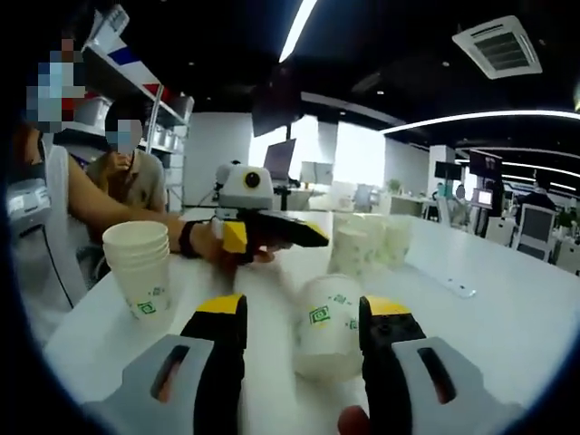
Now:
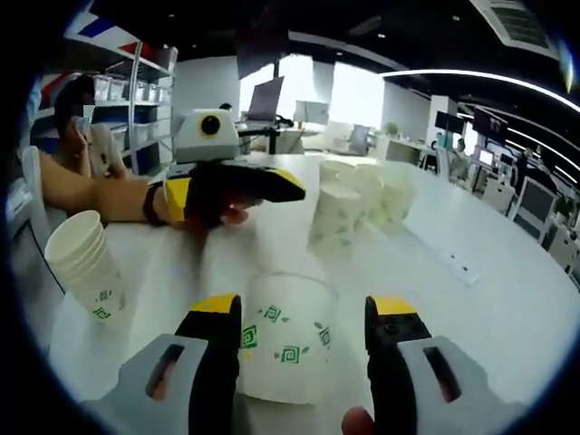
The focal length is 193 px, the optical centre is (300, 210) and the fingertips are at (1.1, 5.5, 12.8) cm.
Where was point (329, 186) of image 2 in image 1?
[343, 228]
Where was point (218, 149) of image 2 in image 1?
[257, 200]
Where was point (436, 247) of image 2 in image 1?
[435, 275]
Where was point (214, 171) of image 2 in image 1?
[254, 218]
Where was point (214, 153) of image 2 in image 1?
[253, 203]
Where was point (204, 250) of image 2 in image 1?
[234, 281]
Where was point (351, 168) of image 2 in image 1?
[359, 218]
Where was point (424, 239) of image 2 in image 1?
[424, 270]
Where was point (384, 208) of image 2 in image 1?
[387, 246]
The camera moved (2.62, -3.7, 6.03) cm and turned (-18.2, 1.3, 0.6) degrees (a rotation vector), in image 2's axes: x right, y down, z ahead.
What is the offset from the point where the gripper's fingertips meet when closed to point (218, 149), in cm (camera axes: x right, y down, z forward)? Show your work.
Same point in image 1: (257, 200)
Lens distortion: too large to triangulate
Depth by eye: about 20.8 cm
Right of the camera: about -9.8 cm
Down from the camera: about -7.4 cm
Offset = (right, down, depth) - fingertips = (-9.8, -7.4, 20.8) - (1.1, 5.5, 12.8) = (-10.9, -12.9, 8.0) cm
Between the fingers? no
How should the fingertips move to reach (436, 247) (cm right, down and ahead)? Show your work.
Same point in image 1: (435, 275)
Lens distortion: too large to triangulate
Depth by eye: about 26.7 cm
Right of the camera: about 23.3 cm
Down from the camera: about 6.4 cm
Offset = (right, down, depth) - fingertips = (23.3, 6.4, 26.7) - (1.1, 5.5, 12.8) = (22.2, 0.9, 13.9) cm
Between the fingers? no
